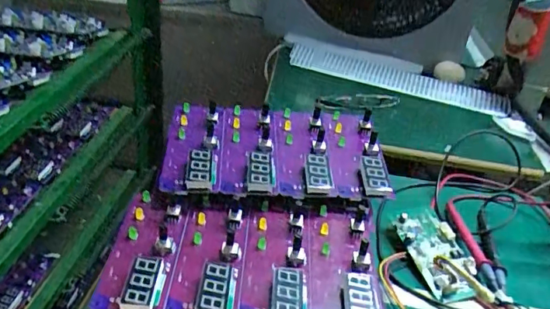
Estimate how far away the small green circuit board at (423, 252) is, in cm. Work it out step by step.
Edges: (406, 211), (459, 300)
Real span ≈ 9.7 cm
Span in pixels = √((459 − 406)² + (300 − 211)²) = 104 px
Focal length ≈ 510 px
Distance = focal length × real span / span in pixels = 510 × 9.7 / 104 = 47.6 cm
